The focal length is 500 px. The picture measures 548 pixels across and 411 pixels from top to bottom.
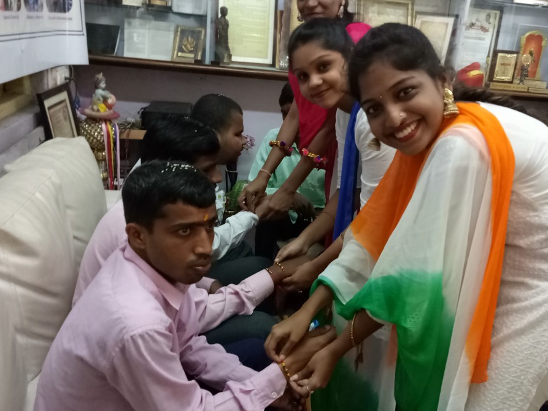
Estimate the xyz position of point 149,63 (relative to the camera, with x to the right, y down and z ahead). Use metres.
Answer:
(-0.70, -0.80, 2.83)

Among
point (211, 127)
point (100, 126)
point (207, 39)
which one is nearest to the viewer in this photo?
point (211, 127)

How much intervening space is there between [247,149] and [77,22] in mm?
1203

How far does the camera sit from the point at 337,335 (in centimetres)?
120

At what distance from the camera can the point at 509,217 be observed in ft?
2.99

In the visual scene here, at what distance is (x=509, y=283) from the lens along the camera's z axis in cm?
95

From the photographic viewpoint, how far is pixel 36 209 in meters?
1.30

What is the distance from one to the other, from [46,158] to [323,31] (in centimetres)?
95

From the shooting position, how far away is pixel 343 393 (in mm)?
1313

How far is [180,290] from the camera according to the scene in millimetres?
1086

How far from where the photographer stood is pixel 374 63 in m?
0.89

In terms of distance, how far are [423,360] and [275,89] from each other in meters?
2.41

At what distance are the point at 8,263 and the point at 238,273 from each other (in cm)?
79

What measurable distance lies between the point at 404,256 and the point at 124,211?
62 centimetres

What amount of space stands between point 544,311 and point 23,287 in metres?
1.13

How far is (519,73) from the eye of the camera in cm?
324

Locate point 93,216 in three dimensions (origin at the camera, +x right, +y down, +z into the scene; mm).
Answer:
(-600, 36, 1681)

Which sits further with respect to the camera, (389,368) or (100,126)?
(100,126)

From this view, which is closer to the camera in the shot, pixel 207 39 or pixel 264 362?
pixel 264 362

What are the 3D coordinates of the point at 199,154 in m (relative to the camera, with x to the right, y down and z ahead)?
(-0.21, -0.14, 1.39)

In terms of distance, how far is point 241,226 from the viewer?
1.84 m

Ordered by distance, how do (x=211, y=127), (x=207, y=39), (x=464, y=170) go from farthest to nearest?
(x=207, y=39), (x=211, y=127), (x=464, y=170)

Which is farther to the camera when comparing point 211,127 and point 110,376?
point 211,127
